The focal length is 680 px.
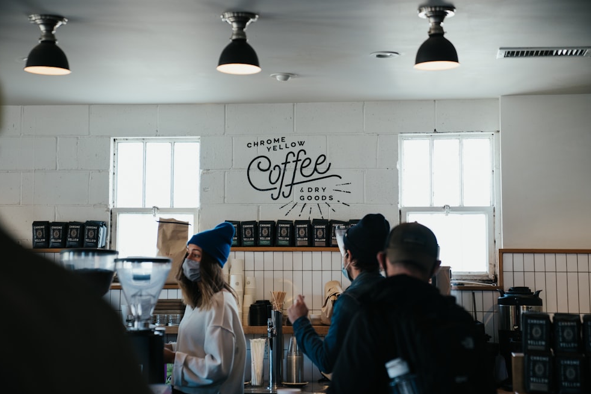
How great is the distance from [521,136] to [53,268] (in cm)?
572

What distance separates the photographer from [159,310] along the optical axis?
5.73 meters

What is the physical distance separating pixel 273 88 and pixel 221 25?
5.30ft

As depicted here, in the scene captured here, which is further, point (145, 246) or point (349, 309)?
point (145, 246)

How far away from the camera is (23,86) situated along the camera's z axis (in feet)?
18.3

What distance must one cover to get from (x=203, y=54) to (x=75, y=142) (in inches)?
87.6

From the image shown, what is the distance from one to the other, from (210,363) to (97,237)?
9.91 feet

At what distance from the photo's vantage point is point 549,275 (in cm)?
572

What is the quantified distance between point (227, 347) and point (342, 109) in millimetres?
3174

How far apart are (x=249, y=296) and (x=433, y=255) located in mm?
3792

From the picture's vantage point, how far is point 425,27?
4.04 m

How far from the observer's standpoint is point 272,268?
235 inches

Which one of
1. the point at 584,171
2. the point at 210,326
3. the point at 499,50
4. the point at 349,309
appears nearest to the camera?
the point at 349,309

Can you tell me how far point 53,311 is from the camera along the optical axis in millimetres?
555

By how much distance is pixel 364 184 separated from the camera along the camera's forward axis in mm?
6048

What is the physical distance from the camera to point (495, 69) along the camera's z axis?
16.4ft

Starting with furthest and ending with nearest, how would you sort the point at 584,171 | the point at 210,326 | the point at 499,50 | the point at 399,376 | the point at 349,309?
the point at 584,171 > the point at 499,50 > the point at 210,326 > the point at 349,309 > the point at 399,376

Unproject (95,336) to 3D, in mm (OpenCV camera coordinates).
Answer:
(-170, 119, 577)

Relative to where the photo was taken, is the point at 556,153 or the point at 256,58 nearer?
the point at 256,58

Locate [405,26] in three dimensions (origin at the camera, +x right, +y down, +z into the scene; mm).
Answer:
(658, -1015, 4033)

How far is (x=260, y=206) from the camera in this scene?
20.0 feet

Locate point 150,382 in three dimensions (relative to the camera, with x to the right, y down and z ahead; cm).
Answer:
(-58, 74, 271)

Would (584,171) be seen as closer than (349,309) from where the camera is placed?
No
